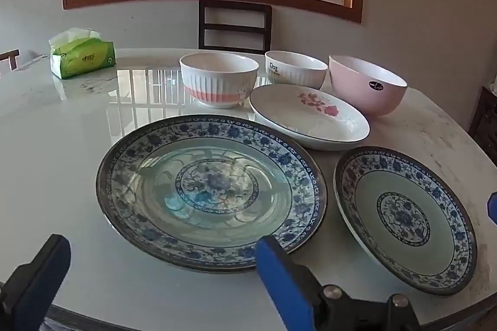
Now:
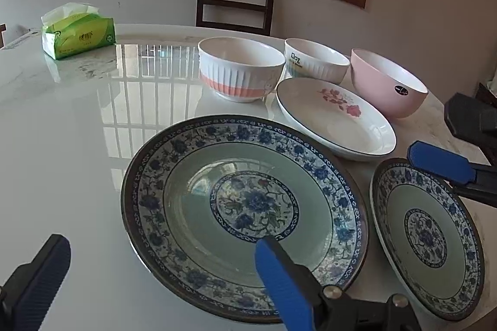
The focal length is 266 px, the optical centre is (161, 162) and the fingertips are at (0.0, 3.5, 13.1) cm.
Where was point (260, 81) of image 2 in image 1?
[233, 86]
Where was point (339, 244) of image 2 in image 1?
[296, 215]
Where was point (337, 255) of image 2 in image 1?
[292, 225]
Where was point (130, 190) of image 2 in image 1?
[106, 169]
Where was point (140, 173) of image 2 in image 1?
[116, 158]
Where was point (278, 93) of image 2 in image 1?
[251, 96]
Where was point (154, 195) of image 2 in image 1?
[127, 175]
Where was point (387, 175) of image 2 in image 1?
[357, 161]
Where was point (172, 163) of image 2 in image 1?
[147, 152]
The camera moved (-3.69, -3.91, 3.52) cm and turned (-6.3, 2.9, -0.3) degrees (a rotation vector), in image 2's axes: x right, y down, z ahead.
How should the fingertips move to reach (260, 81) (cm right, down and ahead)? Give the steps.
Match in image 1: (233, 86)
Lens distortion: too large to triangulate
Depth by eye ≈ 27.8 cm
Right of the camera ≈ 11.2 cm
Down from the camera ≈ -9.2 cm
Offset = (right, down, depth) - fingertips = (11.2, -9.2, 27.8) - (0.0, 3.5, 13.1) = (11.2, -12.7, 14.7) cm
Between the fingers? no
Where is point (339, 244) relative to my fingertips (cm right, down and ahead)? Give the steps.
Match in image 1: (296, 215)
Lens distortion: too large to triangulate
Depth by eye ≈ 15.8 cm
Right of the camera ≈ 13.2 cm
Down from the camera ≈ 6.1 cm
Offset = (right, down, depth) - fingertips = (13.2, 6.1, 15.8) - (0.0, 3.5, 13.1) = (13.2, 2.6, 2.7) cm
Between the fingers? no
